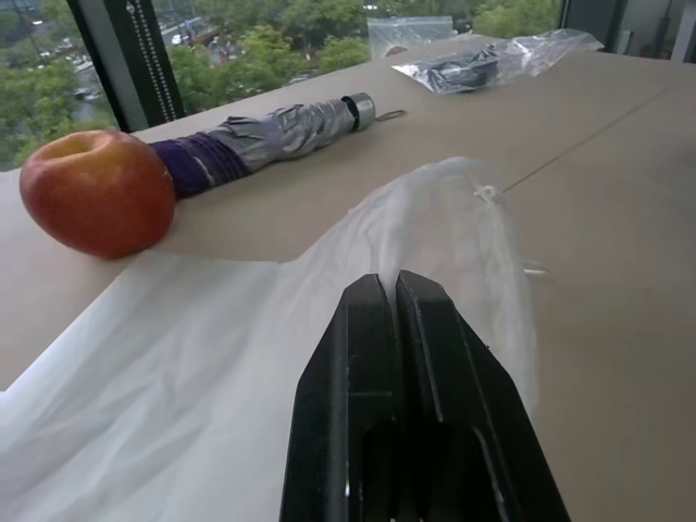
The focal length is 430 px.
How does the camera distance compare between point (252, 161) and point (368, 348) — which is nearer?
point (368, 348)

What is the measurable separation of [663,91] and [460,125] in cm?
24.8

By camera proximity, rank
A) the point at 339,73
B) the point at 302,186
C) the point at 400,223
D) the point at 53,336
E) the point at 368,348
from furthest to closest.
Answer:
the point at 339,73 > the point at 302,186 > the point at 53,336 > the point at 400,223 > the point at 368,348

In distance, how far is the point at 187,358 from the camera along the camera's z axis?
0.215 m

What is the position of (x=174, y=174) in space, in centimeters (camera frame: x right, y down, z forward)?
(-13.7, -6.9, 34.0)

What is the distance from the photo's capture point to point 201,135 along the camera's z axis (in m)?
0.359

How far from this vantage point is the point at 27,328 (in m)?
0.257

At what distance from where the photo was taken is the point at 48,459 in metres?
0.178

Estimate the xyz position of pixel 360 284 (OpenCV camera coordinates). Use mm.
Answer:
(3, 5, 91)

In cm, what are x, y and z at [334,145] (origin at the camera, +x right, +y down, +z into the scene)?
(-1.4, -11.6, 43.0)

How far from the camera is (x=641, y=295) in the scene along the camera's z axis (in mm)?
234

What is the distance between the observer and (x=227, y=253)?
301mm

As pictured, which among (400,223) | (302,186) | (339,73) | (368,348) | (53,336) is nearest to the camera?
(368,348)

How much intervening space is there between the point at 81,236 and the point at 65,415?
0.406ft

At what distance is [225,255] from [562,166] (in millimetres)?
278

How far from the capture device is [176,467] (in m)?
0.171

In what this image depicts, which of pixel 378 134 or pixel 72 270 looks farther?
pixel 378 134

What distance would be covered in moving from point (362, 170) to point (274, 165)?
0.083 metres

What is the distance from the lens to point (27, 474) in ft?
0.570

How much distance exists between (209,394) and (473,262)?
13.5cm

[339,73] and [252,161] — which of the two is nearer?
[252,161]

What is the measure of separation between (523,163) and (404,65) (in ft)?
1.096

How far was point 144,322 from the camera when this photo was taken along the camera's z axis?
9.40 inches
